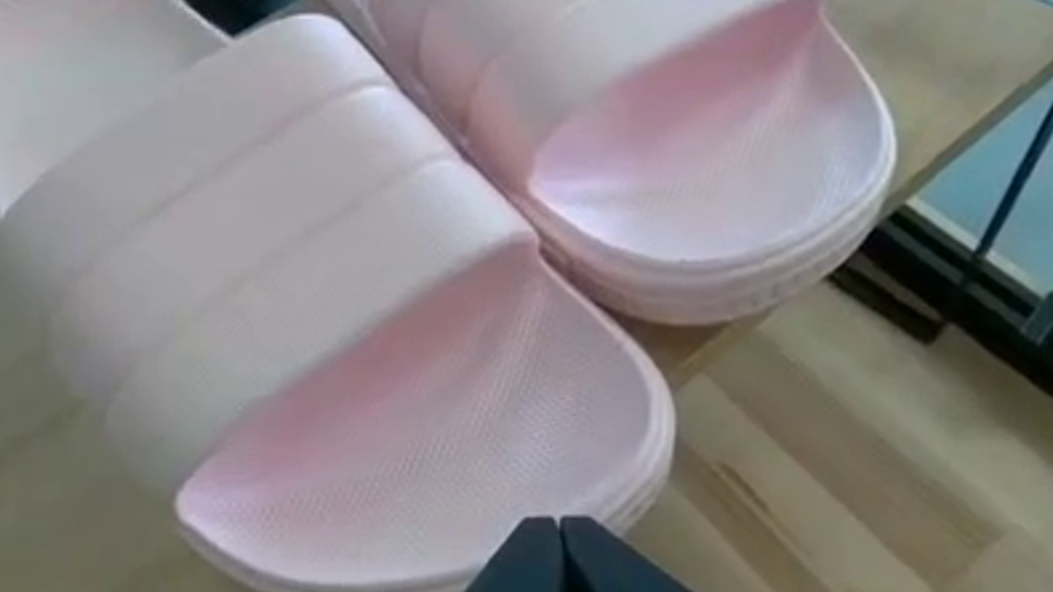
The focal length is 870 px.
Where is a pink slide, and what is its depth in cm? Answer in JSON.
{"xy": [345, 366], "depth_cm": 17.0}
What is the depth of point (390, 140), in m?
0.174
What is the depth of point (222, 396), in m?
0.158
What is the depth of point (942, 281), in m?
0.367
